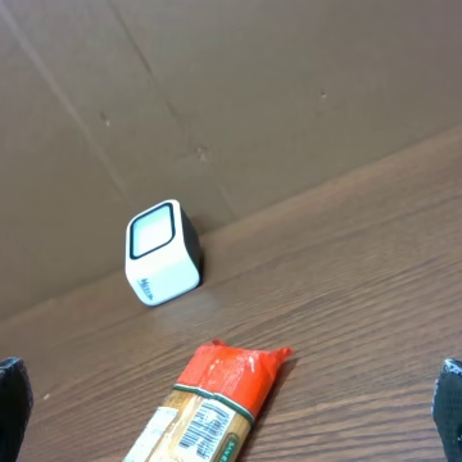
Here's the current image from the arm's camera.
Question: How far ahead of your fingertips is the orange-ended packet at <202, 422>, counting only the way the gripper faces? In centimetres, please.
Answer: 14.1

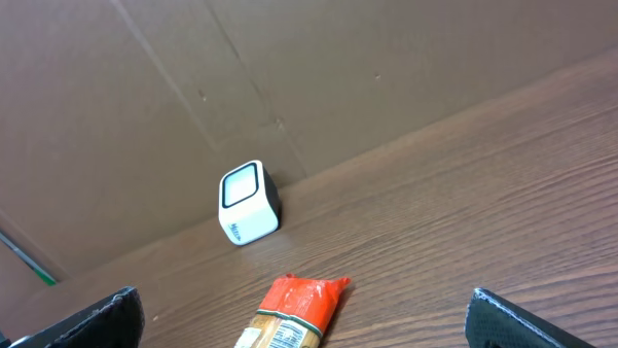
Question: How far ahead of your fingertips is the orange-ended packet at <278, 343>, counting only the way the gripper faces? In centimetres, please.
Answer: 13.7

